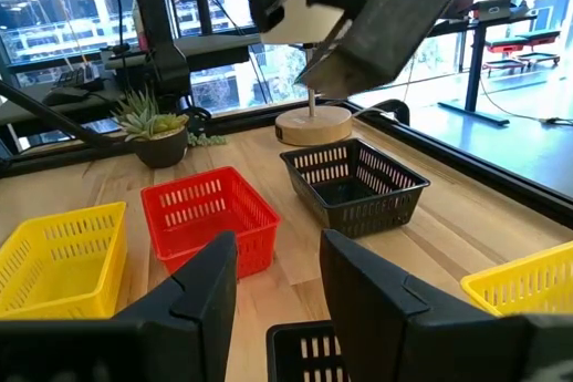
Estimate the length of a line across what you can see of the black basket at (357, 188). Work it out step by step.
Real span ≈ 17.3 cm
Edges: (288, 152), (409, 221)
Apparent span = √((409 - 288)² + (221 - 152)²) = 139 px
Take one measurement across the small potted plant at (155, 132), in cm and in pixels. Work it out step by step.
Real span ≈ 14.2 cm
Edges: (118, 109), (185, 152)
Apparent span = √((185 - 118)² + (152 - 109)²) = 80 px
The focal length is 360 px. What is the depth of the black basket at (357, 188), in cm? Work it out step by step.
Distance = focal length × real span / apparent span = 360 × 17.3 / 139 = 44.8 cm
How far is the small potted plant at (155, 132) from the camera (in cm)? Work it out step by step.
Distance = focal length × real span / apparent span = 360 × 14.2 / 80 = 63.9 cm
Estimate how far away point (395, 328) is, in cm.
6.3
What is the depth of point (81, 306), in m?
0.266
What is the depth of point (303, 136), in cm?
62.4
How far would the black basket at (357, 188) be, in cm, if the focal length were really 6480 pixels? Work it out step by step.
Distance = focal length × real span / apparent span = 6480 × 17.3 / 139 = 806.5 cm
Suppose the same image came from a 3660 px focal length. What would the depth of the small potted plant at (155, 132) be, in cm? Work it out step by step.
Distance = focal length × real span / apparent span = 3660 × 14.2 / 80 = 649.6 cm
